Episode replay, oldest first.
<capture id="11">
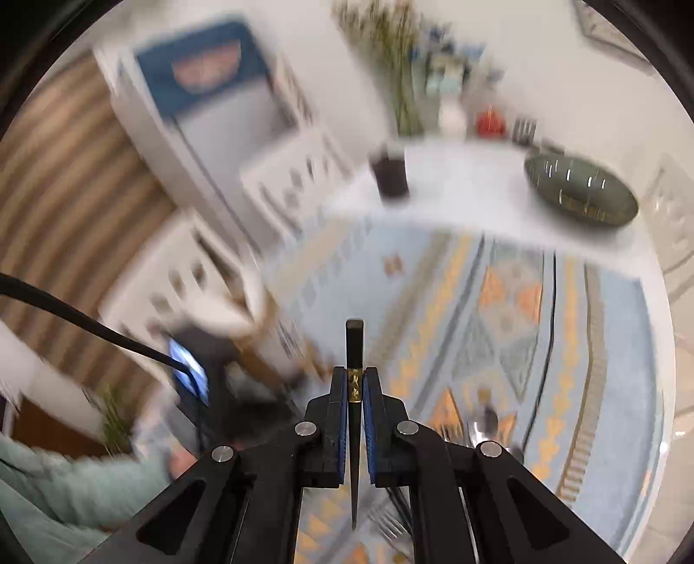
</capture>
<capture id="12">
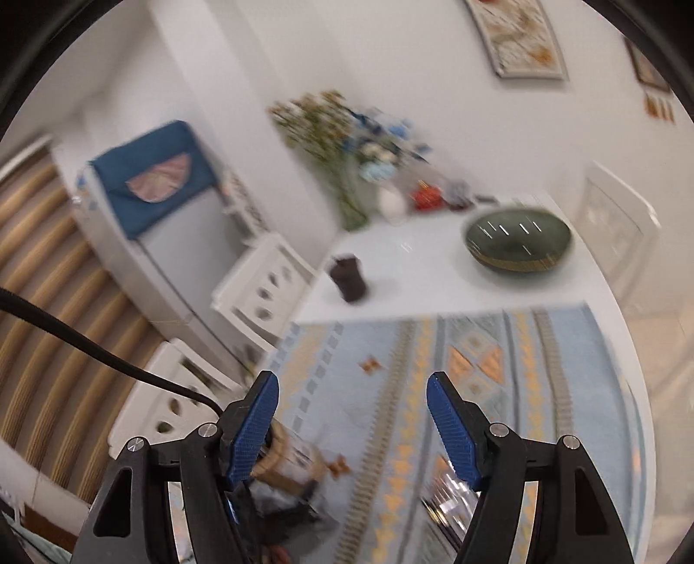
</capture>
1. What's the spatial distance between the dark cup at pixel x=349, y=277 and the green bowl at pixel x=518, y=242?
411 mm
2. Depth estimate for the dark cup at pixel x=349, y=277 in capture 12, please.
581 mm
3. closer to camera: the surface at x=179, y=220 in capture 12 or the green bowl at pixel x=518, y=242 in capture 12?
the green bowl at pixel x=518, y=242 in capture 12
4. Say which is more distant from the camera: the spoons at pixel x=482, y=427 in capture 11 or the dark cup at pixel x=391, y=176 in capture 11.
the dark cup
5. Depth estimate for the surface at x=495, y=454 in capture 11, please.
62 mm
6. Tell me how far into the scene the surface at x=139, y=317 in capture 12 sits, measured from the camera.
1214 mm
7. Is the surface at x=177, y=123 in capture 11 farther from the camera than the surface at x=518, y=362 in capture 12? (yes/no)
yes
